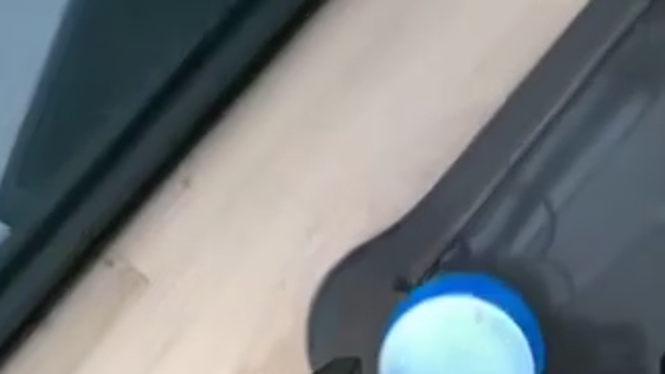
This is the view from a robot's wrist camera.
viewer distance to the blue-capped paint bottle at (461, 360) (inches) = 4
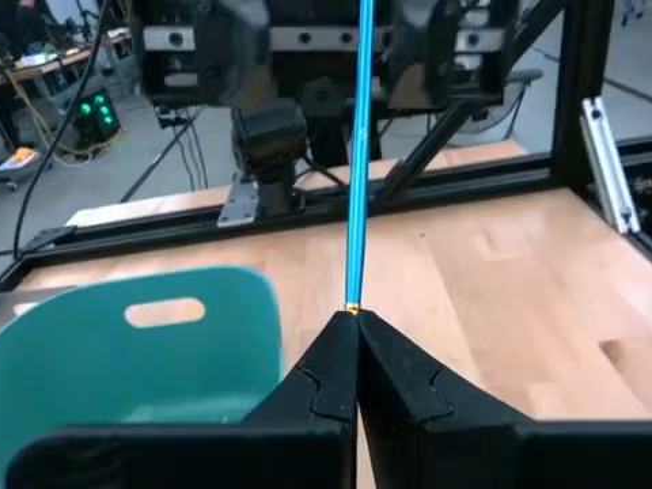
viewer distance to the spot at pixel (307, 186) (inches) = 25
